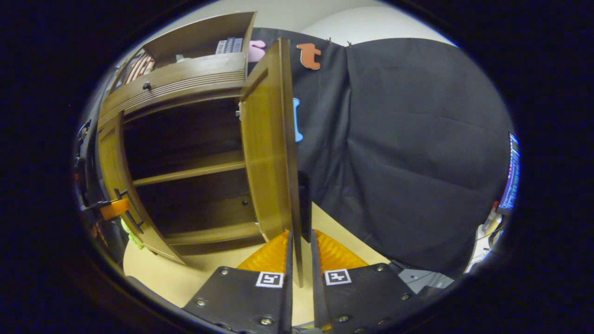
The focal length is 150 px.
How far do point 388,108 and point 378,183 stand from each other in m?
0.545

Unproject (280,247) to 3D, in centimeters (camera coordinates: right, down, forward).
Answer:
(-1.4, 7.3, 11.0)

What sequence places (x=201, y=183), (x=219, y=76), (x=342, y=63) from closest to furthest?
(x=219, y=76) → (x=201, y=183) → (x=342, y=63)

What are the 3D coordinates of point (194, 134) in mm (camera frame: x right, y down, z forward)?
(-466, -187, 541)

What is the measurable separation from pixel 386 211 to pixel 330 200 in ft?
1.704

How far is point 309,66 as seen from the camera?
2.721 feet

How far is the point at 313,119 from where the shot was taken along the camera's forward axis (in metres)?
0.970

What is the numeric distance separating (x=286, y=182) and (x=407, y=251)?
1.077m

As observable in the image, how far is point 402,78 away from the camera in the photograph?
0.538 m

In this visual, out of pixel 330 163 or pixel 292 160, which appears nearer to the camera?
pixel 292 160

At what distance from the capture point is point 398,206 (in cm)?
73.8

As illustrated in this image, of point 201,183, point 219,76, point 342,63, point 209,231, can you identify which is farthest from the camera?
point 342,63

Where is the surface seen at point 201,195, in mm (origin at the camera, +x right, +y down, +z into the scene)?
(-527, 158, 688)

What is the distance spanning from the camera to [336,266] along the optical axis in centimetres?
7.8

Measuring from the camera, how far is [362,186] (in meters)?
1.029

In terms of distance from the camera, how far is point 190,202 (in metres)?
0.660

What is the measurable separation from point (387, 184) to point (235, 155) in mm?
858

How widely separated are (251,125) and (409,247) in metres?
1.122

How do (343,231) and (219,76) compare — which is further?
(343,231)

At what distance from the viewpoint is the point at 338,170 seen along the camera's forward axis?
1.182m

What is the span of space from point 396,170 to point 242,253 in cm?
93.0

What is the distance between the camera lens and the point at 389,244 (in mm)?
794
